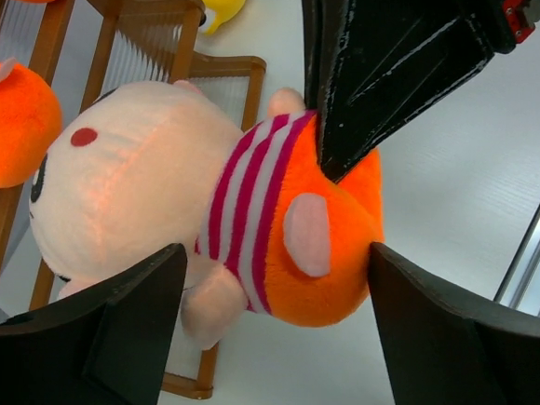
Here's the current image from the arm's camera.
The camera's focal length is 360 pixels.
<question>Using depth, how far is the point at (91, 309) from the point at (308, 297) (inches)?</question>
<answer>3.0 in</answer>
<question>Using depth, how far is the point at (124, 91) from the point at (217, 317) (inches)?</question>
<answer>4.3 in</answer>
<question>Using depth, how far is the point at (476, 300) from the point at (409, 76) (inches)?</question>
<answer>3.6 in</answer>
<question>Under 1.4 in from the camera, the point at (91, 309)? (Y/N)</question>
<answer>N</answer>
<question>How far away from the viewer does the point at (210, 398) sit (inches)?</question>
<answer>19.3 in</answer>
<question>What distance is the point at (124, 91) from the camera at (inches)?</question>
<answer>6.5 in</answer>
